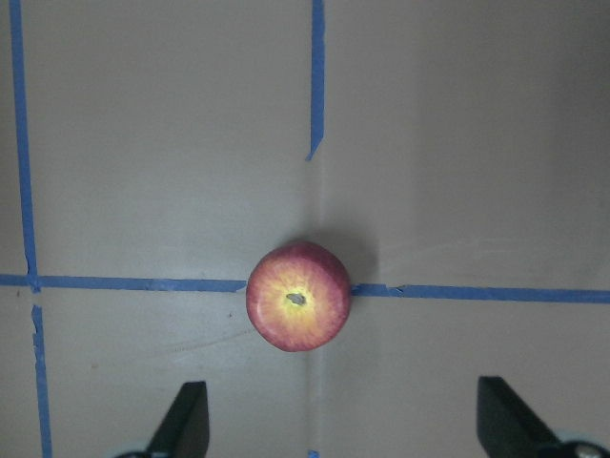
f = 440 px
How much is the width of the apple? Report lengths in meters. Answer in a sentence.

For the apple, the width is 0.069 m.

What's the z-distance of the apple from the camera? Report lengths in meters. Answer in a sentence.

In camera coordinates, the apple has a depth of 0.287 m.

